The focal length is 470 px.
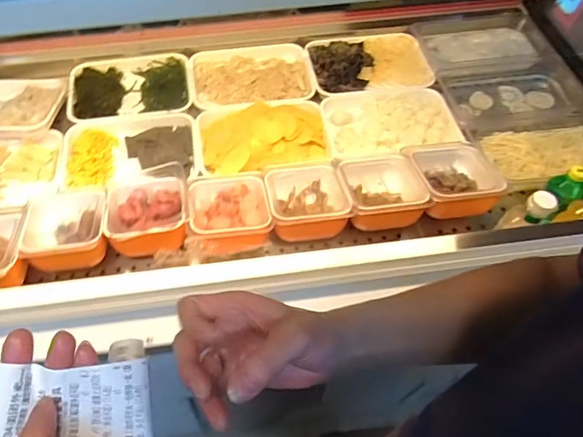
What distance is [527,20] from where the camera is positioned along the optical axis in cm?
129.3

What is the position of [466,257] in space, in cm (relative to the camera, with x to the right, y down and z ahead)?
(26.0, 5.8, 76.1)

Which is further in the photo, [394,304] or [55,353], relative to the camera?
[394,304]

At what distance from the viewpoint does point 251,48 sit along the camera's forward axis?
3.944 ft

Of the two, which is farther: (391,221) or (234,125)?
(234,125)

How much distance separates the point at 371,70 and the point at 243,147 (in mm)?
419

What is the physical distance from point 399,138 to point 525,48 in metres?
0.474

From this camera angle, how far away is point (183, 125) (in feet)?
3.518

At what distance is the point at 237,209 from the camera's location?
0.941 meters

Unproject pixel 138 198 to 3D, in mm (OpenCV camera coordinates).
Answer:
(-294, -39, 880)

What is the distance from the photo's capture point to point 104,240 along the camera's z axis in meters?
0.826

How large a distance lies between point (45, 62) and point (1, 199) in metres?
0.422

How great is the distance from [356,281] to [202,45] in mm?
776

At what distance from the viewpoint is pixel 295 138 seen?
1.046 m

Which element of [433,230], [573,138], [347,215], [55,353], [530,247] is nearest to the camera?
[55,353]

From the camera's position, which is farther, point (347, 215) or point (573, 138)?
point (573, 138)

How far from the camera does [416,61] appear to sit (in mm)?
1235

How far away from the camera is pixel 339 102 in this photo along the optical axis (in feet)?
3.733

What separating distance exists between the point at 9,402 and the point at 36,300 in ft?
1.610

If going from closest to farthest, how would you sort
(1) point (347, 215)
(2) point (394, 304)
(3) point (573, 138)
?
(2) point (394, 304) → (1) point (347, 215) → (3) point (573, 138)

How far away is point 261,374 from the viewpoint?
0.311 m

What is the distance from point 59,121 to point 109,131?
0.124 meters

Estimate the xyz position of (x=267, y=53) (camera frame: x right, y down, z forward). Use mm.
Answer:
(-64, -429, 1217)
